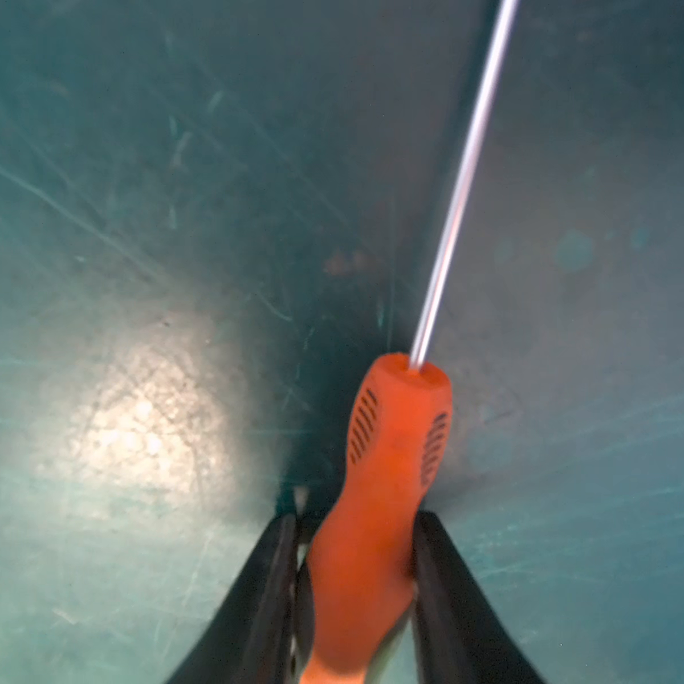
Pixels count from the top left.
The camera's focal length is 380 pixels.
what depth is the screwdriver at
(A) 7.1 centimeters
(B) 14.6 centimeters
A
